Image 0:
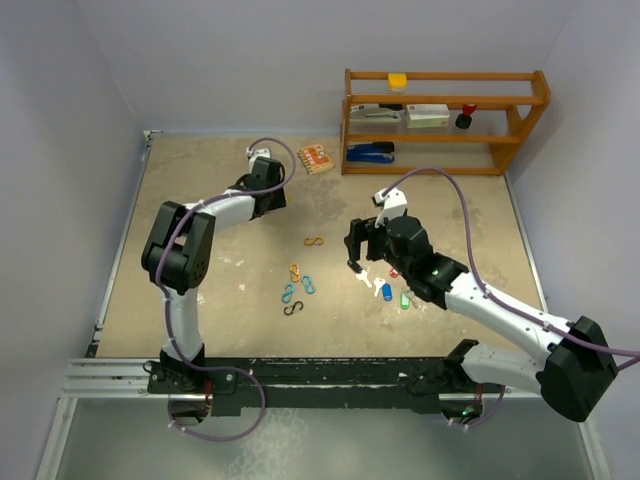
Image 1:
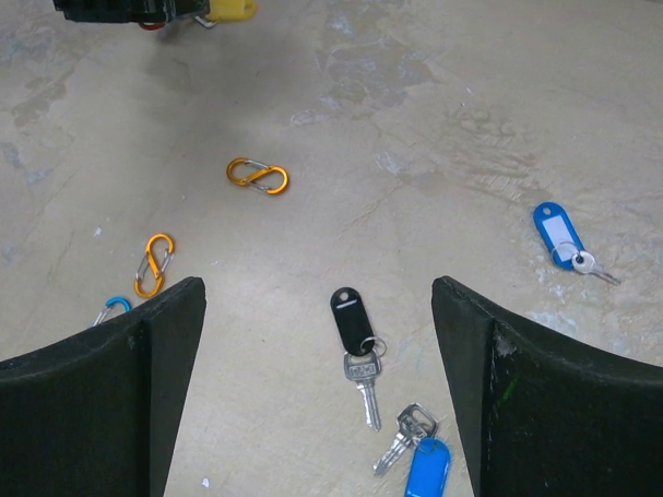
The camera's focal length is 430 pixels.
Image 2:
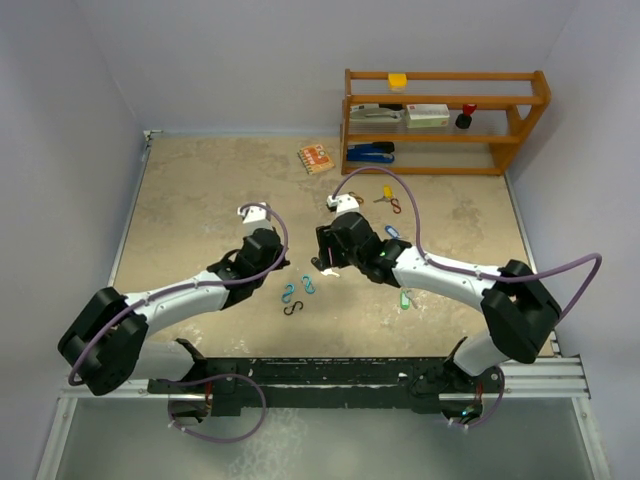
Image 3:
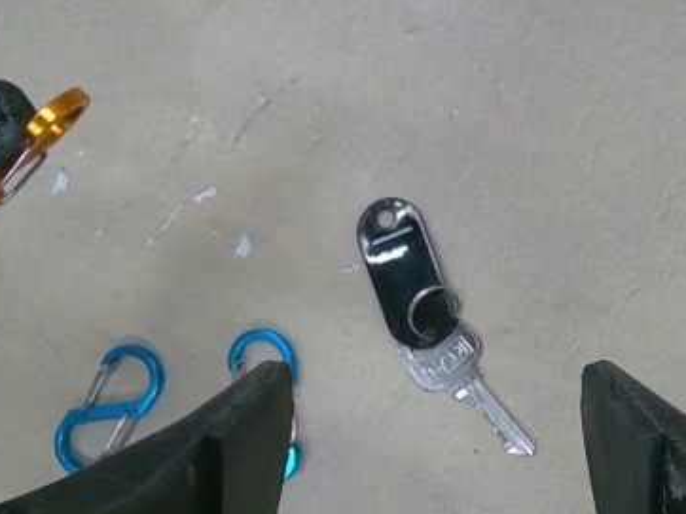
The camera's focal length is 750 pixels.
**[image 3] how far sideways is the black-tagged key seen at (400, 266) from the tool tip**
Left 11 millimeters

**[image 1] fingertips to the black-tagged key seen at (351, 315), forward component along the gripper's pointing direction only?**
65 millimeters

